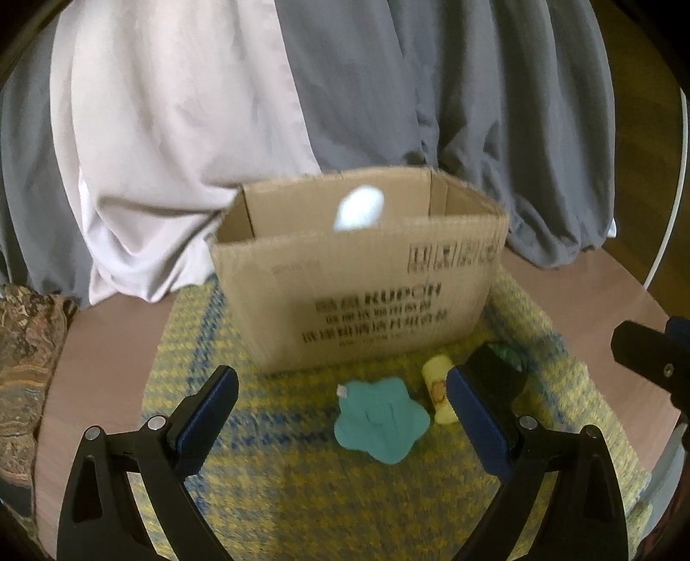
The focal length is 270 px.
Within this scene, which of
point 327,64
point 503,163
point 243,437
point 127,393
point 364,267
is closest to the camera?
point 364,267

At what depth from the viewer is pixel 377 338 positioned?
0.791ft

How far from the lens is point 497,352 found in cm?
19.2

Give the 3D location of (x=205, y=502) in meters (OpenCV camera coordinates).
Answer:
(-0.116, 0.180, 0.152)

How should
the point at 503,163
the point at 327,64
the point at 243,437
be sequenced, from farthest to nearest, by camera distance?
the point at 503,163, the point at 327,64, the point at 243,437

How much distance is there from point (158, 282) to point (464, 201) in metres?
0.449

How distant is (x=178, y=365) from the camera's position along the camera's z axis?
270 mm

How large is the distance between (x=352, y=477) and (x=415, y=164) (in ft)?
1.572

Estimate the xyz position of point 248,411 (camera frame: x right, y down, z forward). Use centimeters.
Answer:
(-8.9, 11.5, 22.7)

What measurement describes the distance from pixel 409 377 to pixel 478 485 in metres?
0.128

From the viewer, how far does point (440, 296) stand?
0.713ft

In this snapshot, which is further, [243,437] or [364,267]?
[243,437]

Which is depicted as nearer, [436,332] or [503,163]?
[436,332]

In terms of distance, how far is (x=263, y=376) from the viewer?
0.258 metres

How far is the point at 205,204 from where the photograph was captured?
14.97 inches

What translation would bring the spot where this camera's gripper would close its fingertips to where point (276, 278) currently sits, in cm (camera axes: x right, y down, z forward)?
(-4.5, -4.4, 5.0)

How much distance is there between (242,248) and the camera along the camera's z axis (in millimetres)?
161

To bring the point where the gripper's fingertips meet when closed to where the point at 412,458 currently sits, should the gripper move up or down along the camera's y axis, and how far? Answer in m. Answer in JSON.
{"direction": "down", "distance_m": 0.103}

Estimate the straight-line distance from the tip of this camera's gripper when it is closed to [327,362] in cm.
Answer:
13.0

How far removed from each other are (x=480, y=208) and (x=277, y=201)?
0.218 metres

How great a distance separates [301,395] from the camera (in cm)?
24.0

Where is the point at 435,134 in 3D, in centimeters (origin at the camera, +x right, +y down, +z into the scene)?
(16.9, -28.2, 39.1)

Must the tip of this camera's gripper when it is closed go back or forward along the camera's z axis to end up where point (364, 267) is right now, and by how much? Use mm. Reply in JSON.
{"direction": "forward", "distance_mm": 55}

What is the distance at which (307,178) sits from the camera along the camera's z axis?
0.910 ft

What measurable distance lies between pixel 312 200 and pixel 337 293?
0.477 feet

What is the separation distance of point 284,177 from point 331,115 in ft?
0.440

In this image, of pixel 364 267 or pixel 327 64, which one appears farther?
pixel 327 64
